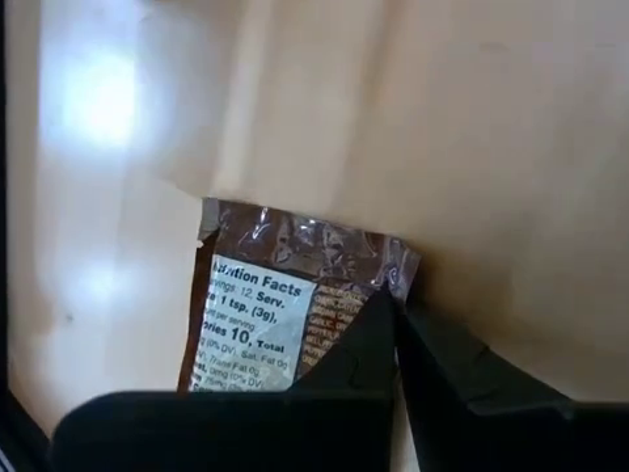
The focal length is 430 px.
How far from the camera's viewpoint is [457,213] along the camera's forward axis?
0.291 feet

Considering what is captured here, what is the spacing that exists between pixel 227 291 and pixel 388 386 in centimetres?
7.4

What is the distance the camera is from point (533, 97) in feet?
0.25

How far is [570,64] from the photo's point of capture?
0.237ft

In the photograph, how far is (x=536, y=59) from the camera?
0.07 meters

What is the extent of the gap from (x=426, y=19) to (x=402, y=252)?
5.0 centimetres

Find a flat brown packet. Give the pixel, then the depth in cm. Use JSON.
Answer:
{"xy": [273, 308], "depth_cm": 11.8}

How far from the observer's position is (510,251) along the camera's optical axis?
0.08 m

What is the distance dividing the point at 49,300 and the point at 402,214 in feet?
0.60

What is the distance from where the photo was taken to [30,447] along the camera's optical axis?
0.25 m

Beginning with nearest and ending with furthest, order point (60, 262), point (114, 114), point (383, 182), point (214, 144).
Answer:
point (383, 182), point (214, 144), point (114, 114), point (60, 262)

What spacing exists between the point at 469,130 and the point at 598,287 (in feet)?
0.13

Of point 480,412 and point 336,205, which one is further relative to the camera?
point 336,205

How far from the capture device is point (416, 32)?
0.285 ft

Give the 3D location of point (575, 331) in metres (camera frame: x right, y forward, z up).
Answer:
(0.052, 0.080, -0.019)

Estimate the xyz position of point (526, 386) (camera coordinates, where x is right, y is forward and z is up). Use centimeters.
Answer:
(3.0, 5.8, -2.2)

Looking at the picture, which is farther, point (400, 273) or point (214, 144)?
point (214, 144)

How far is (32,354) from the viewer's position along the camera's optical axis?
22.8 cm
